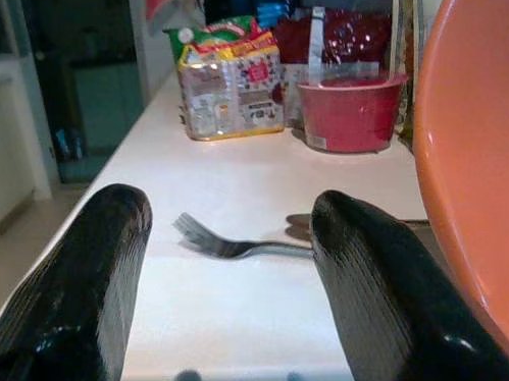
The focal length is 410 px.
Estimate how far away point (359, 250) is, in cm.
7.6
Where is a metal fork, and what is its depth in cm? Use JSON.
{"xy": [209, 243], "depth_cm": 33.1}
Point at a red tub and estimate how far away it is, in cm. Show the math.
Position in the image: (350, 111)
Endpoints: (304, 119), (397, 110)
Span in the image = √((397 - 304)² + (119 - 110)²) = 93 px
Real span ≈ 10.5 cm
Distance from the camera = focal length × real span / span in the image = 410 × 10.5 / 93 = 46.3 cm
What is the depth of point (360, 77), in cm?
51.8
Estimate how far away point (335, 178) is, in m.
0.437
